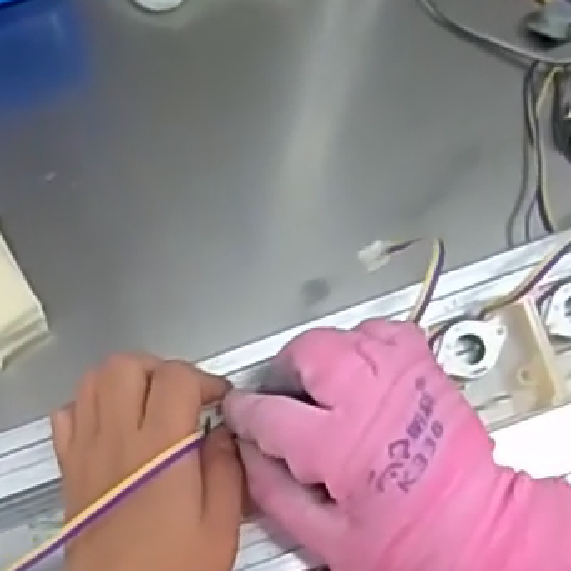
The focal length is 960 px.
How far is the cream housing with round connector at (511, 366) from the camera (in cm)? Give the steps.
Endpoints: (464, 319), (503, 424)
Physical span: about 4.8 cm
Apparent span = sqrt((503 - 464)^2 + (424 - 319)^2) = 112 px
Distance from the camera = focal length * physical span / apparent span = 960 * 4.8 / 112 = 41.1 cm
